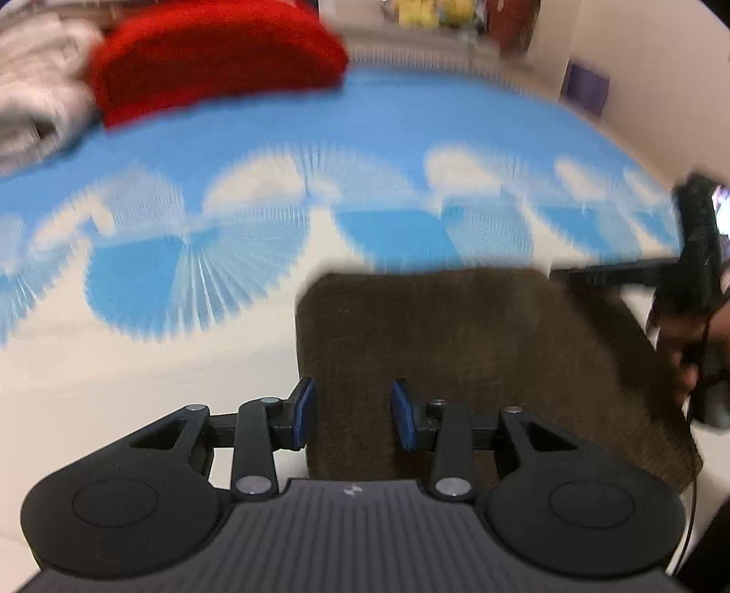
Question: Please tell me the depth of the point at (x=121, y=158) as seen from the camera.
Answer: 46.0 centimeters

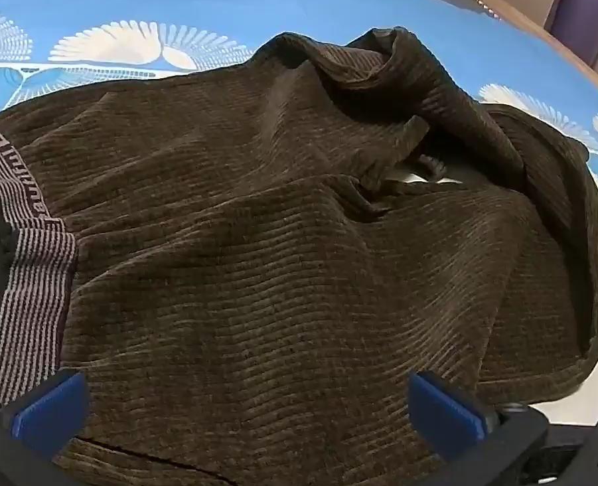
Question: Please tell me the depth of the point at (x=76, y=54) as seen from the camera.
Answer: 51.6 centimeters

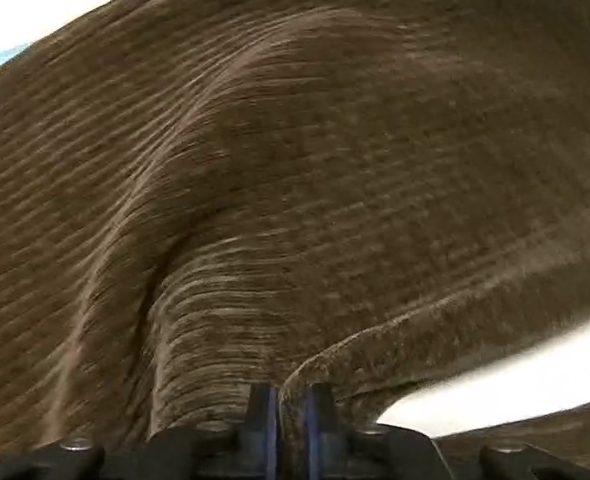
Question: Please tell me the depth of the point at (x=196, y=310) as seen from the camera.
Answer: 18.1 centimeters

